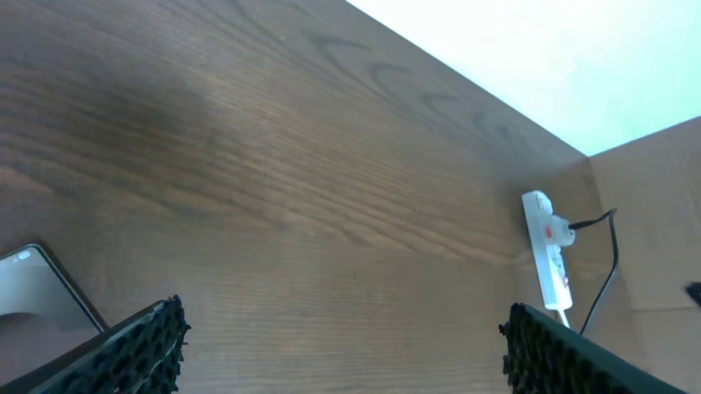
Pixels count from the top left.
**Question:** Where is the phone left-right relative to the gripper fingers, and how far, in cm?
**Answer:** Best guess: 17.8 centimeters left.

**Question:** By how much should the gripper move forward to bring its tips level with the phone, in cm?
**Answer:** 8.4 centimeters ahead.

